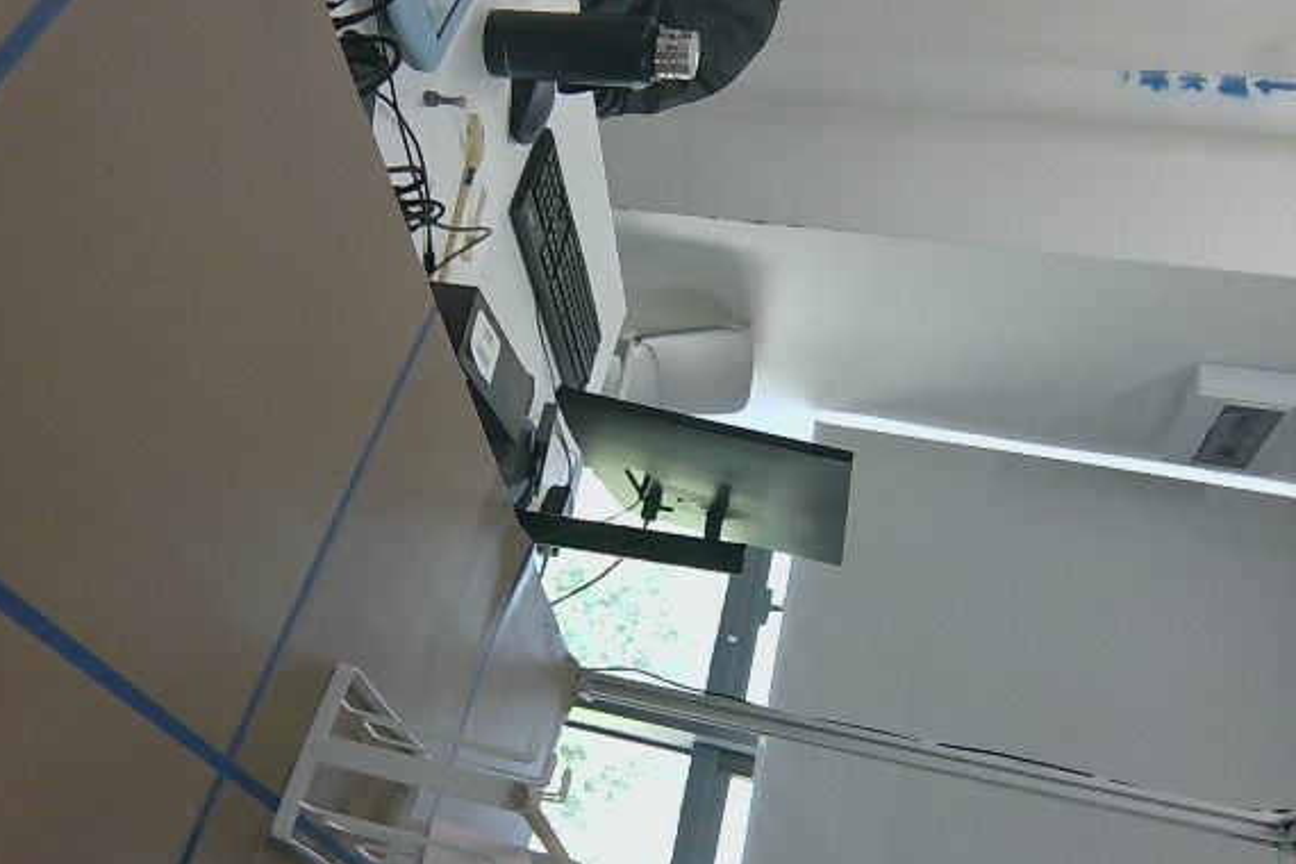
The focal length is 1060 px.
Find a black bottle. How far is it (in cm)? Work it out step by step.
Pixel: (576, 48)
Edge pixels: (482, 43), (696, 55)
Size in pixels = sqrt((696 - 482)^2 + (55 - 43)^2) = 214 px
True size ≈ 22.9 cm
Distance from the camera = focal length * true size / size in pixels = 1060 * 22.9 / 214 = 113.4 cm
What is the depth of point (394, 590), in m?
0.882
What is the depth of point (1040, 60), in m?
2.394
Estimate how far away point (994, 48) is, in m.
2.519
